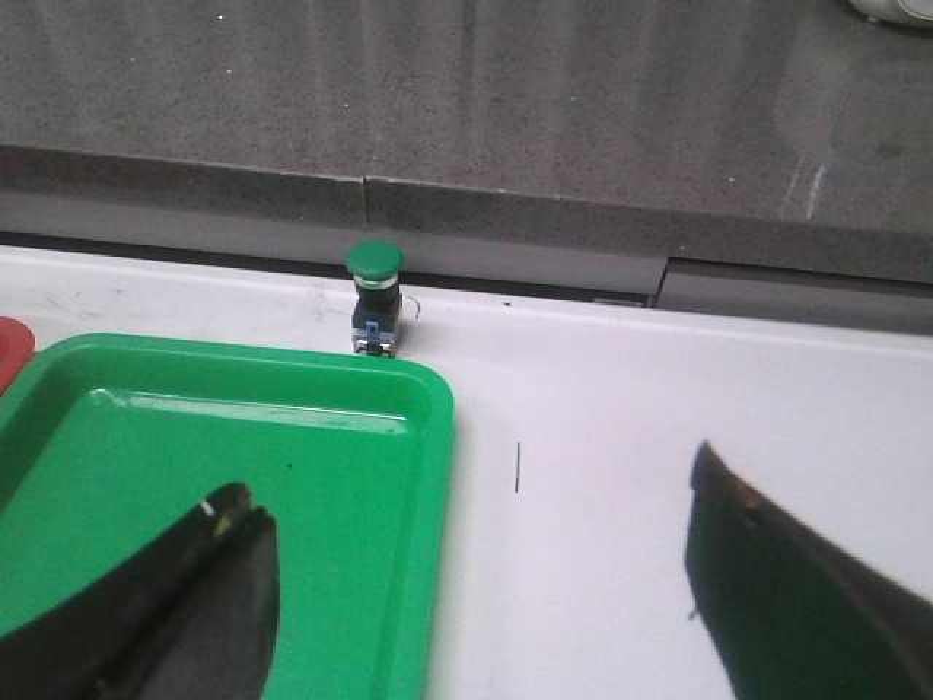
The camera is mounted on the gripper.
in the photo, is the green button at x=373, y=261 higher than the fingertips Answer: yes
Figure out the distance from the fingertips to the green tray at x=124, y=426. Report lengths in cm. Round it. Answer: 39
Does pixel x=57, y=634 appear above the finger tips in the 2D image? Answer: no
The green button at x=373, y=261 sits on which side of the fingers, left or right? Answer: left
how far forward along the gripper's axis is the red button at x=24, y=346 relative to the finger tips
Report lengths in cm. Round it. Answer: 32
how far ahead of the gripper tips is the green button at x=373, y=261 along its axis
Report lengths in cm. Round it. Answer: 35
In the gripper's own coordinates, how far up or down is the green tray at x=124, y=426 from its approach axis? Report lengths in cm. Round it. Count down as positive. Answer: 14
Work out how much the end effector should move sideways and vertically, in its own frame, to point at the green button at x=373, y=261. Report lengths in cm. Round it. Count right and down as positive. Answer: -6, 5
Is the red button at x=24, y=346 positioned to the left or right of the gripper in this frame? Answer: left
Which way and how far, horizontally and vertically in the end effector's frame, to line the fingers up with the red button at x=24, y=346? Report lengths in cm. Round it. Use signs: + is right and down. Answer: -28, 10
